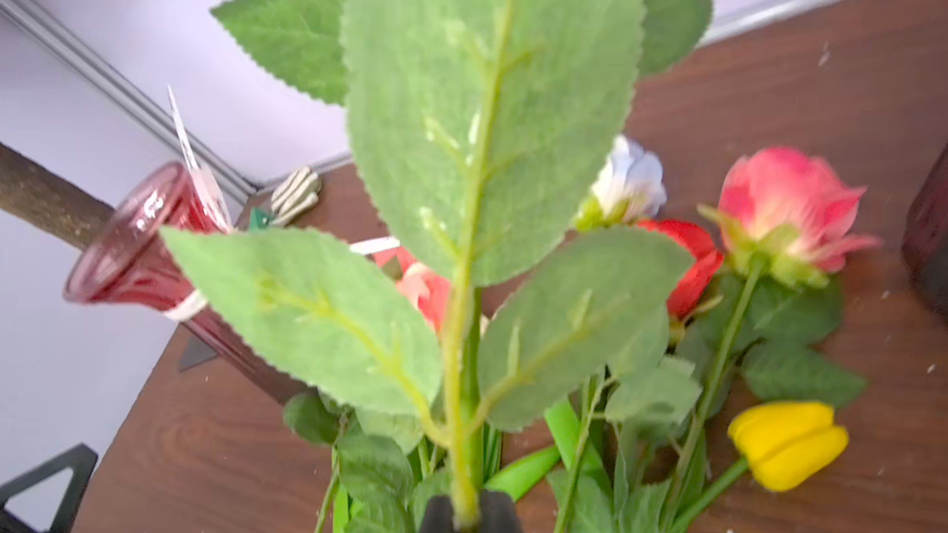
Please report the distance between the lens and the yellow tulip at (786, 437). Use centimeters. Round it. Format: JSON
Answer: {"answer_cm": 21}
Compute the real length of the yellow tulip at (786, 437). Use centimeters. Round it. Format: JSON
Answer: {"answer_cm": 5}
